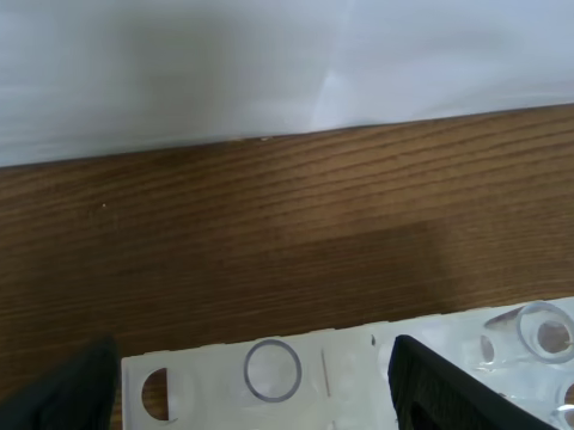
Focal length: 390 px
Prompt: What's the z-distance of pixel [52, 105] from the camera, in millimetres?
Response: 210 millimetres

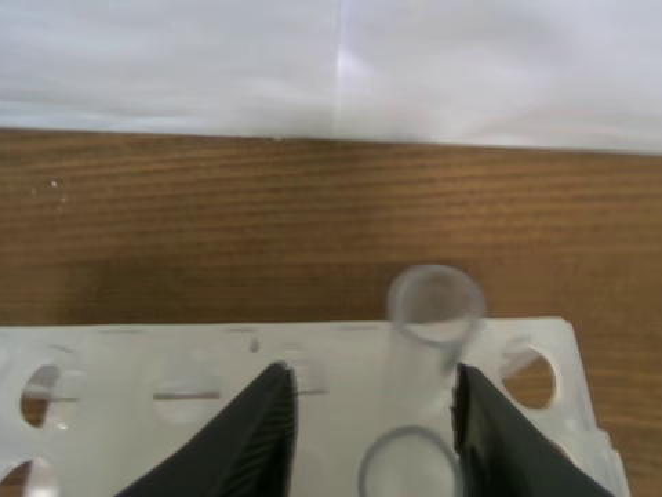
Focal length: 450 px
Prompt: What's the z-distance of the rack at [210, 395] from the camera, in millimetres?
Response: 114 millimetres

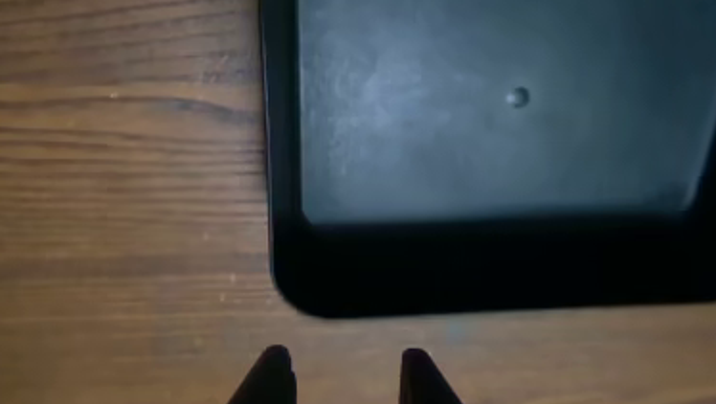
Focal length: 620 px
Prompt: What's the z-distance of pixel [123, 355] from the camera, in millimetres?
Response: 271 millimetres

